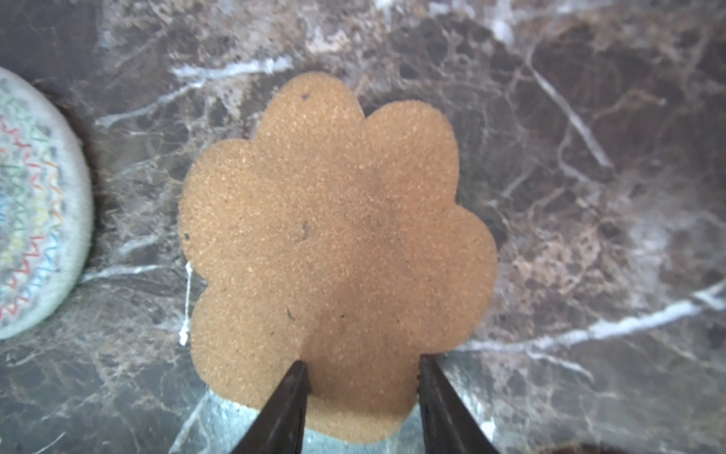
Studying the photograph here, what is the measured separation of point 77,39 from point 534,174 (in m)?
0.182

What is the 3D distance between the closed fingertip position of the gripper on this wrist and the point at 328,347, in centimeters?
1.4

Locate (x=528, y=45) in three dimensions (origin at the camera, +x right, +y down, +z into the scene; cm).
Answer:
(6.0, -6.1, 9.1)

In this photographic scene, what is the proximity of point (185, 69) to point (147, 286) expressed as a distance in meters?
0.083

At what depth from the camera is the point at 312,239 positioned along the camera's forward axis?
0.306 ft

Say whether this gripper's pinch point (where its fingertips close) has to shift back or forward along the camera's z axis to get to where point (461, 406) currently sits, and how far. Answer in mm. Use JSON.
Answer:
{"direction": "back", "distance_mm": 26}

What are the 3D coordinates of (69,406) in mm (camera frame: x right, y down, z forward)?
(-128, 74, 111)

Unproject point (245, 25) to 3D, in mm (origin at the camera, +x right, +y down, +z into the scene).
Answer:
(-43, -71, 96)

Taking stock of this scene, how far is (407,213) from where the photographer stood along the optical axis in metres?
0.092

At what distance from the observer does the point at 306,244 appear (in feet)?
0.307

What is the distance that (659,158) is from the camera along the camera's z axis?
0.299 feet

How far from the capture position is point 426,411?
8.3 centimetres

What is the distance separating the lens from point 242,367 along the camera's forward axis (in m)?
0.099

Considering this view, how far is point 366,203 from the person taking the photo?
0.092 meters

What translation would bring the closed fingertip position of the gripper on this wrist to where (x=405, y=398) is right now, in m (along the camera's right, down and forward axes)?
(0.018, 0.011, 0.002)

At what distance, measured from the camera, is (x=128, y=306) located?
0.106m

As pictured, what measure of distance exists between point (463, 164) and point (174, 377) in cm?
14.3

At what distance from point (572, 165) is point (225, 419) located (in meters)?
0.166

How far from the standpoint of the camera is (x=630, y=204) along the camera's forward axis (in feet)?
0.303

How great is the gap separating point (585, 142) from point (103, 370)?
211mm

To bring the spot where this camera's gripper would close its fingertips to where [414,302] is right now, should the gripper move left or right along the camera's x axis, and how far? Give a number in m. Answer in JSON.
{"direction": "right", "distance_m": 0.021}

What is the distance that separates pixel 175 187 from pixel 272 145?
0.045 m
